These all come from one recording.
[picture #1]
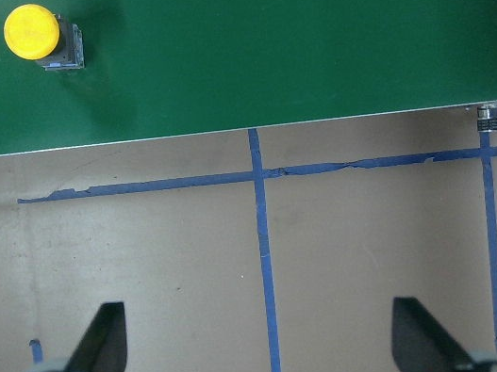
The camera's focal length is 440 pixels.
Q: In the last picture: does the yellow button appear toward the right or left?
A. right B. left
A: B
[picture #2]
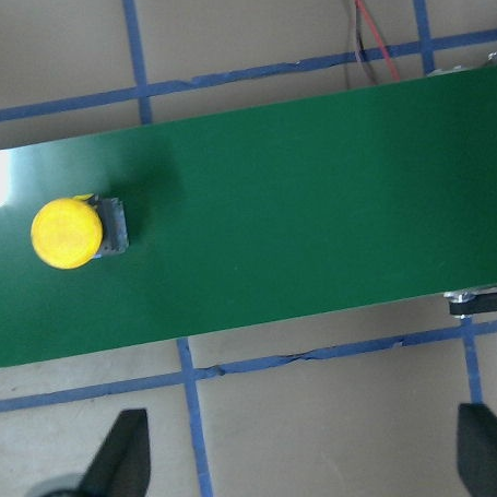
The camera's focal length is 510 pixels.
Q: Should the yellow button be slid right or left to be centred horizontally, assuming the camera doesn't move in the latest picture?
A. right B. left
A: A
